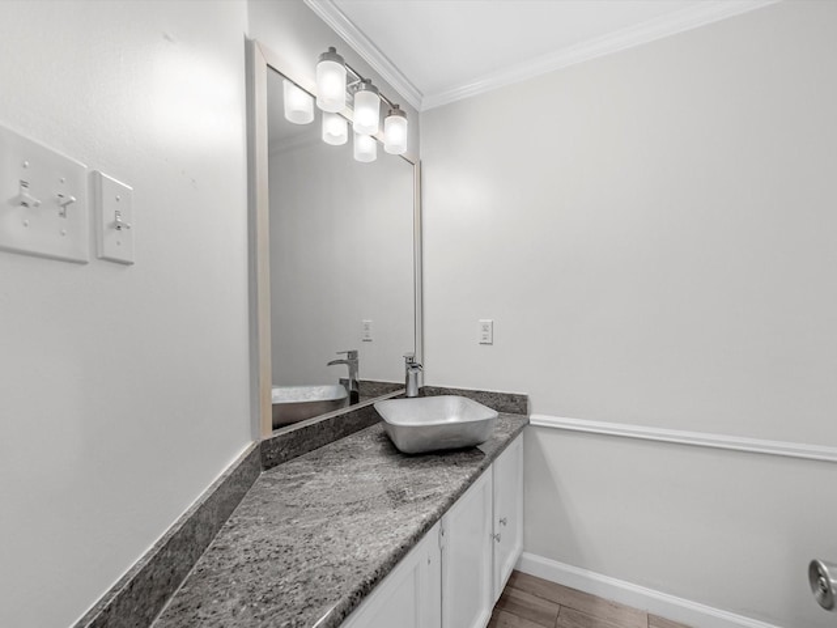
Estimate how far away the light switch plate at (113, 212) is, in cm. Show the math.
Edges: (112, 177), (115, 262)
True size ≈ 12.5 cm
Size in pixels = √((115 - 112)² + (262 - 177)²) = 85 px
Focal length ≈ 390 px
Distance = focal length × true size / size in pixels = 390 × 12.5 / 85 = 57.4 cm
